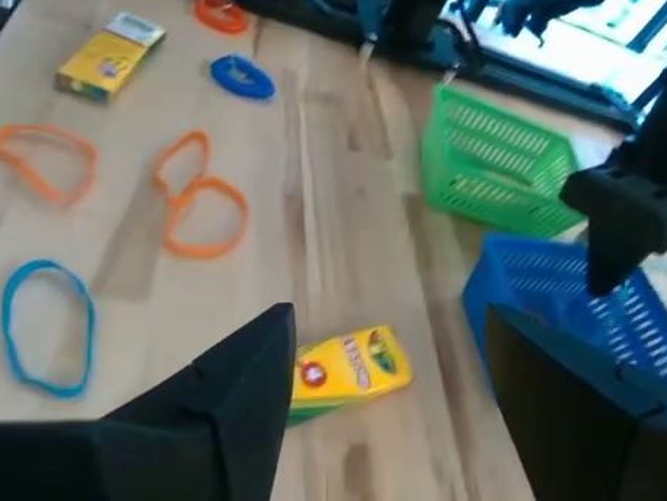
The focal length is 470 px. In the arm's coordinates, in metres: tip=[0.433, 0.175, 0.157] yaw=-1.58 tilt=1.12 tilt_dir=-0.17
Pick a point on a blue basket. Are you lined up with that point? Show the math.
Blue basket: at (527, 276)
Spot straight below the gripper: (268, 494)
Offset right in the image ≈ 0.180 m
Offset up in the image ≈ 0.162 m
Image right, in the arm's axes = (cos(yaw), sin(yaw)) = (cos(-1.58), sin(-1.58)) = (-0.009, -1.000)
Image up, in the arm's axes = (-sin(yaw), cos(yaw)) = (1.000, -0.009)
Move = offset right * image right + offset up * image up = 0.180 * (-0.009, -1.000) + 0.162 * (1.000, -0.009) = (0.160, -0.181) m
New position = tip + move = (0.433, 0.175) + (0.160, -0.181) = (0.593, -0.006) m
Length of the move = sqrt(0.160^2 + (-0.181)^2) = 0.242 m
Lined up (within 0.02 m)? 0.242 >= 0.02, so no
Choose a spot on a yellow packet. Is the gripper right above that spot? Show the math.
Yellow packet: at (352, 368)
Spot straight below the gripper: (268, 494)
Offset right in the image ≈ 0.038 m
Offset up in the image ≈ 0.066 m
Image right, in the arm's axes = (cos(yaw), sin(yaw)) = (cos(-1.58), sin(-1.58)) = (-0.009, -1.000)
Image up, in the arm's axes = (-sin(yaw), cos(yaw)) = (1.000, -0.009)
Move = offset right * image right + offset up * image up = 0.038 * (-0.009, -1.000) + 0.066 * (1.000, -0.009) = (0.066, -0.039) m
New position = tip + move = (0.433, 0.175) + (0.066, -0.039) = (0.499, 0.136) m
Length of the move = sqrt(0.066^2 + (-0.039)^2) = 0.077 m
Lined up (within 0.02 m)? 0.077 >= 0.02, so no
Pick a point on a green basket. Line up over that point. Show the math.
Green basket: at (498, 162)
Spot straight below the gripper: (268, 494)
Offset right in the image ≈ 0.197 m
Offset up in the image ≈ 0.320 m
Image right, in the arm's axes = (cos(yaw), sin(yaw)) = (cos(-1.58), sin(-1.58)) = (-0.009, -1.000)
Image up, in the arm's axes = (-sin(yaw), cos(yaw)) = (1.000, -0.009)
Move = offset right * image right + offset up * image up = 0.197 * (-0.009, -1.000) + 0.320 * (1.000, -0.009) = (0.318, -0.200) m
New position = tip + move = (0.433, 0.175) + (0.318, -0.200) = (0.751, -0.025) m
Length of the move = sqrt(0.318^2 + (-0.200)^2) = 0.376 m
Lined up to begin with (within 0.02 m)? 0.376 >= 0.02, so no
